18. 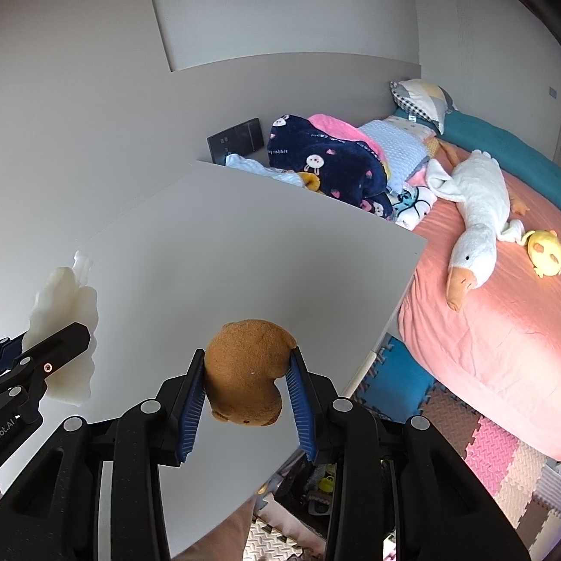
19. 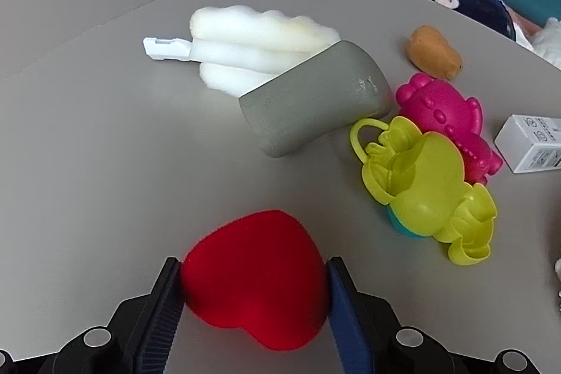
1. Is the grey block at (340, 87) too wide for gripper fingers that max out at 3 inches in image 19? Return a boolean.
False
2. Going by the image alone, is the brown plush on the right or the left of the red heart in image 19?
Right.
